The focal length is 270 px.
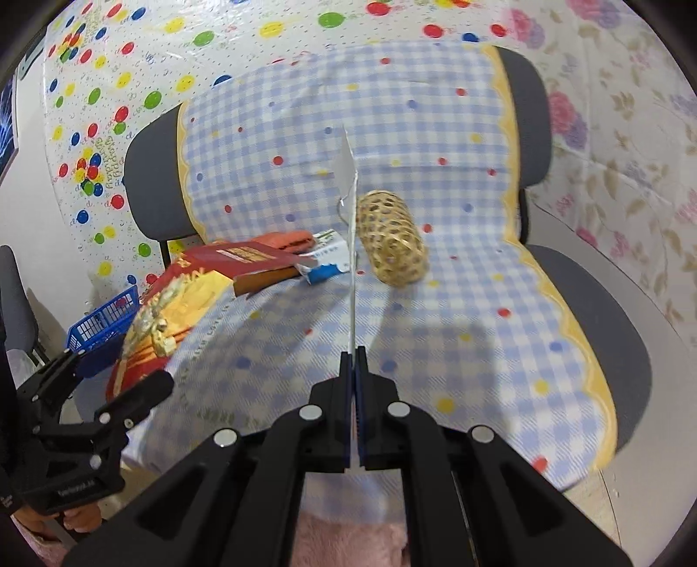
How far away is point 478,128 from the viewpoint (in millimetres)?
311

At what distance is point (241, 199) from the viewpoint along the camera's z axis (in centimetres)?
40.4

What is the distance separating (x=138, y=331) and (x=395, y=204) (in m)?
0.327

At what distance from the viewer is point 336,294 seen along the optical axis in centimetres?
32.2

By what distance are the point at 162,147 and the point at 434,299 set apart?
554 millimetres

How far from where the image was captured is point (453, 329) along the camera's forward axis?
0.254 metres

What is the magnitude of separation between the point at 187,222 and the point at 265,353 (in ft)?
1.149

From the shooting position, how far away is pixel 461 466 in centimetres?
6.1

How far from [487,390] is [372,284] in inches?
7.48

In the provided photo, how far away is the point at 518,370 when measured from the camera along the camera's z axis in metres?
0.197

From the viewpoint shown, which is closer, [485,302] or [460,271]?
[485,302]

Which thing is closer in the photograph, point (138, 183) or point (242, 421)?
point (242, 421)

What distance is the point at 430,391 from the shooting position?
0.669ft

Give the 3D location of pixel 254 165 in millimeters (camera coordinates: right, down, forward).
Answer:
(-147, -203, 372)

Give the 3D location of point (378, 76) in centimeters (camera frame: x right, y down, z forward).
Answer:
(4.7, -32.6, 30.4)

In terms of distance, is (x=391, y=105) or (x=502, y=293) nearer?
(x=502, y=293)

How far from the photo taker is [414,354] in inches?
9.34

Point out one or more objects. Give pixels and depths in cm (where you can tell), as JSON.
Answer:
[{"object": "blue checked cloth", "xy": [435, 326], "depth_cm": 26.2}, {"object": "woven gold cylinder", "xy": [393, 238], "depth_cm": 28.7}, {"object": "flattened white carton", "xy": [351, 262]}]
